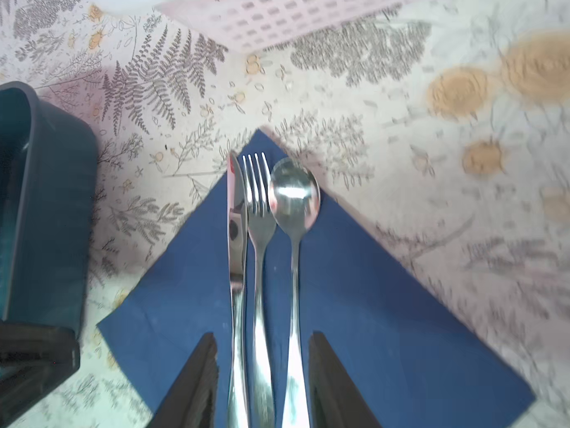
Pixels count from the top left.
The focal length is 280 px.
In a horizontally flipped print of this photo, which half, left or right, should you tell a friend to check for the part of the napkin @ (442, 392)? left
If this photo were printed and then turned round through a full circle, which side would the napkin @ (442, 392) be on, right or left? right
